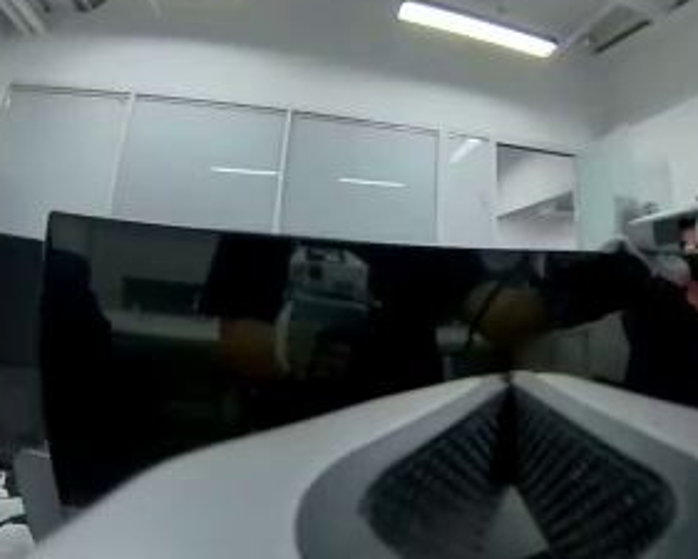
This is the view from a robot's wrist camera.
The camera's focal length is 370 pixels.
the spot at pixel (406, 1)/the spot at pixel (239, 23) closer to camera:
The spot at pixel (406, 1)
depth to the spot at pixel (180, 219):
2.64 metres
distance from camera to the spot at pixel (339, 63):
2.70 metres
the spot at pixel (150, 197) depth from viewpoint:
2.62 metres
